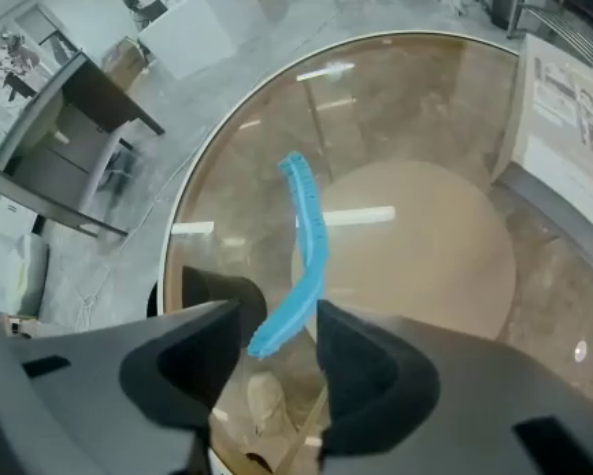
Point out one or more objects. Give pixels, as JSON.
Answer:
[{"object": "printed booklet", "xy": [588, 151]}]

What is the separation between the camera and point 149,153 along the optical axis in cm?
106.3

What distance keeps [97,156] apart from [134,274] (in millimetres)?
895

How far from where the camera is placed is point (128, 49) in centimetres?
171.3

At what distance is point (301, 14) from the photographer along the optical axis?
1143 millimetres

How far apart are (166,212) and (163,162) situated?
36.6cm

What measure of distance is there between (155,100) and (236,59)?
0.877 metres

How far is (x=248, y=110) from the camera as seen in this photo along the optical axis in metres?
0.250

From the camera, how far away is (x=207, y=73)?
47.05 inches

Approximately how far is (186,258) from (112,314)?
1001 millimetres

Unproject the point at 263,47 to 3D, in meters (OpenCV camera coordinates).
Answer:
(-0.215, -1.354, 1.091)

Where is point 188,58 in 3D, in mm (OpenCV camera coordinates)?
(-873, -1440, 1159)

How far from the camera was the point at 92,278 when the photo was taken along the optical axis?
89.9 centimetres

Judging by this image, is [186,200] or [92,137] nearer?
[186,200]

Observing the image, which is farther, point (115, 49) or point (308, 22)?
point (115, 49)

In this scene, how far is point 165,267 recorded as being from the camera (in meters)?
0.203

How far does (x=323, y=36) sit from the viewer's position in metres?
0.942

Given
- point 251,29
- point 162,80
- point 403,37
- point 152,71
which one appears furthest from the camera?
point 152,71
